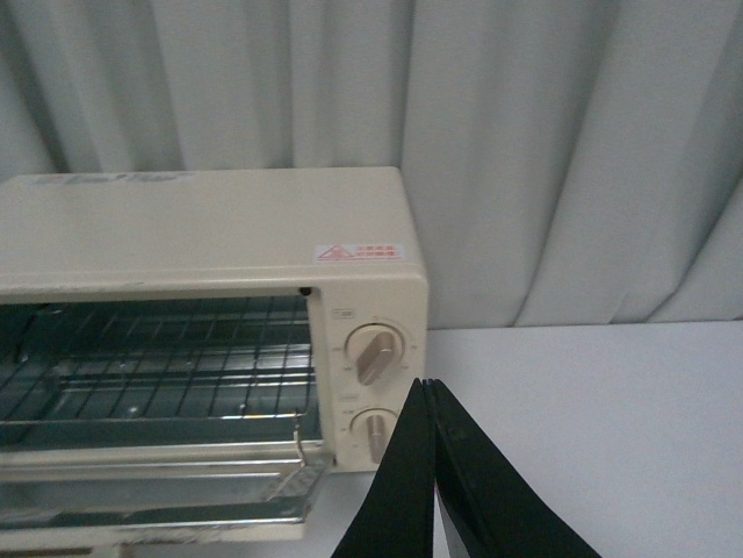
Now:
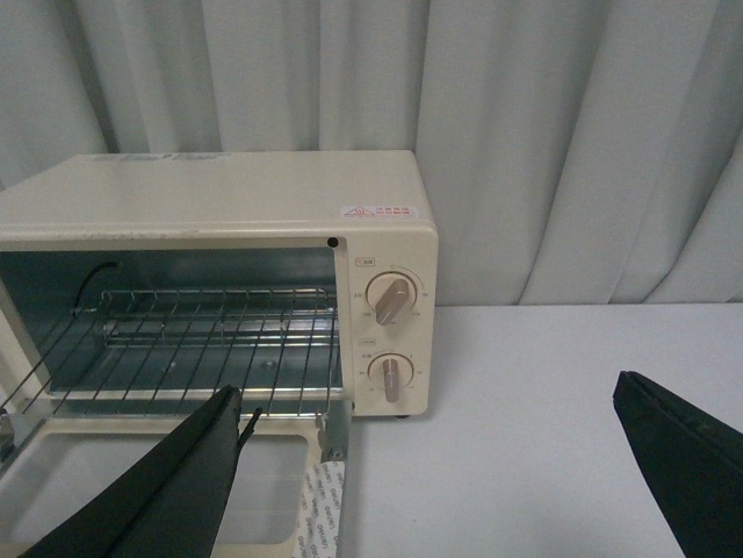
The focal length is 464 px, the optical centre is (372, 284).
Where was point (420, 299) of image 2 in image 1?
[409, 352]
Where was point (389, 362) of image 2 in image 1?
[374, 419]
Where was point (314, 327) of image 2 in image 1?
[287, 364]
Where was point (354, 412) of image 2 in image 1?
[335, 468]
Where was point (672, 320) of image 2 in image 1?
[678, 341]
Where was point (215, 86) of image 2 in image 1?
[173, 98]
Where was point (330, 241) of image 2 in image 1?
[302, 290]
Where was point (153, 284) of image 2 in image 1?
[113, 316]
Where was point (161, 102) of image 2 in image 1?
[112, 116]
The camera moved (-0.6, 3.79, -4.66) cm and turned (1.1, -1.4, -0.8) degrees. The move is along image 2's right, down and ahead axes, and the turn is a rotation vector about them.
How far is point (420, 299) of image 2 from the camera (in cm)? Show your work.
Match in image 1: (409, 352)
Lens distortion: small
With the camera's turn undone = (409, 352) rotated by (-1.1, 1.4, 0.8) degrees = (420, 362)
Shift in y = 362 - 299 = 63 px
Pixels from centre = 362 - 284 = 78 px
Depth = (focal length * move down - pixels from centre * move ahead) / shift = (464 * 3.79 - 78 * (-4.66)) / 63 = (1758.56 - (-363.48)) / 63 = 2122.04 / 63 = 33.7 cm
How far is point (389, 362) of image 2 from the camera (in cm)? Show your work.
Match in image 1: (374, 419)
Lens distortion: small
With the camera's turn undone = (374, 419) rotated by (-1.1, 1.4, 0.8) degrees = (383, 429)
Shift in y = 429 - 362 = 67 px
Pixels from centre = 429 - 284 = 145 px
Depth = (focal length * move down - pixels from centre * move ahead) / shift = (464 * 3.79 - 145 * (-4.66)) / 67 = (1758.56 - (-675.7)) / 67 = 2434.26 / 67 = 36.3 cm
